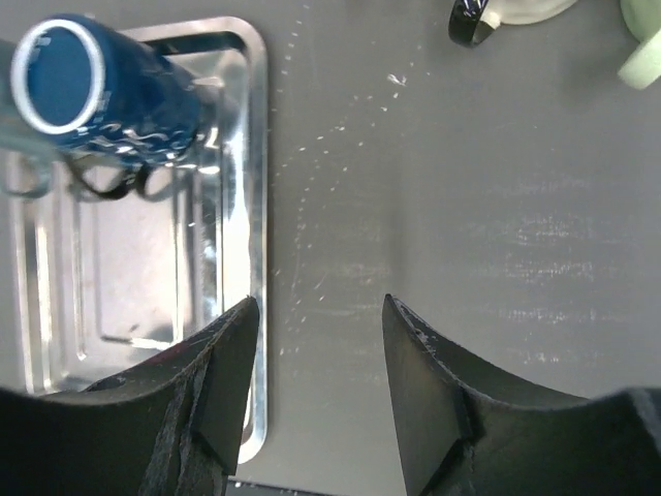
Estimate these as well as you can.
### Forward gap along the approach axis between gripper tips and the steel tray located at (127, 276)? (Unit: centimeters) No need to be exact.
About 13 centimeters.

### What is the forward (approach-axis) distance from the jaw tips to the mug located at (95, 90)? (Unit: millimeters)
About 154 millimeters.

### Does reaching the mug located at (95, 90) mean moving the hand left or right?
Left.

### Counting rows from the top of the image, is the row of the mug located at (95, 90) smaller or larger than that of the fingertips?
Smaller.

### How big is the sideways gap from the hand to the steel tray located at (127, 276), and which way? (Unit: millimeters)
175 millimeters to the left.

